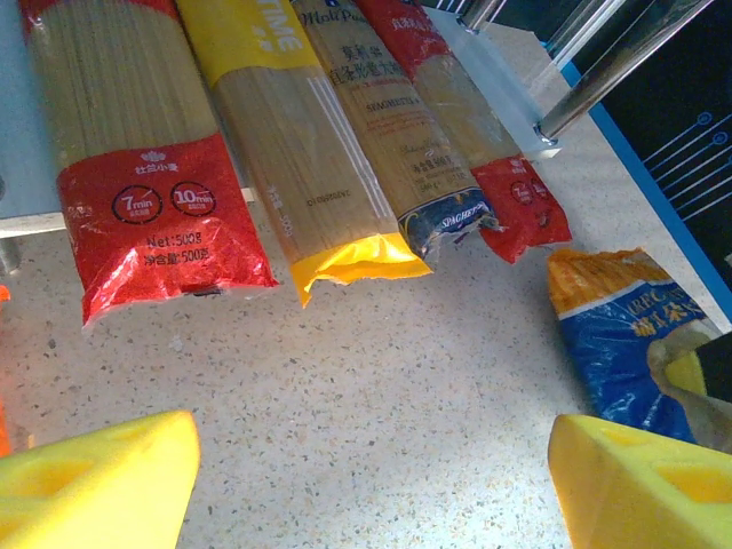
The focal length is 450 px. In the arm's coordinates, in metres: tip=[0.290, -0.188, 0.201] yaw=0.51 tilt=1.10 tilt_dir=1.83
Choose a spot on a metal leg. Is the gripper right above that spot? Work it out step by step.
Metal leg: at (661, 20)
Where the gripper would land: (217, 508)
Error right in the picture ≈ 0.238 m
Error up in the picture ≈ 0.333 m
Picture right, in the arm's axes = (cos(yaw), sin(yaw)) = (cos(0.51), sin(0.51)) = (0.873, 0.488)
Picture up, in the arm's axes = (-sin(yaw), cos(yaw)) = (-0.488, 0.873)
Move = error right × picture right + error up × picture up = 0.238 × (0.873, 0.488) + 0.333 × (-0.488, 0.873) = (0.045, 0.407) m
Target = tip + move = (0.290, -0.188) + (0.045, 0.407) = (0.335, 0.219) m
Distance to move = √(0.045² + 0.407²) = 0.409 m
Lined up (within 0.02 m)? 0.409 ≥ 0.02, so no
